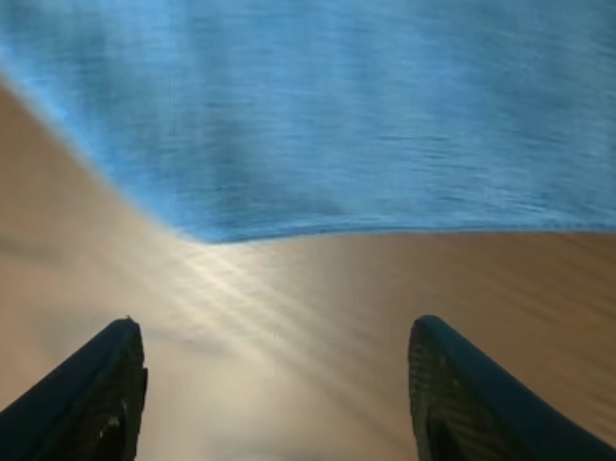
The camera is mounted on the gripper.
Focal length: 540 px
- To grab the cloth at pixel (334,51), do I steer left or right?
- right
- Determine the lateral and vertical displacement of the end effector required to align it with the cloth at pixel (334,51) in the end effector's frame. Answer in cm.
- right by 2.1 cm, up by 3.0 cm
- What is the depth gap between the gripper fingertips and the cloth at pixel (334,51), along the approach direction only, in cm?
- roughly 10.9 cm
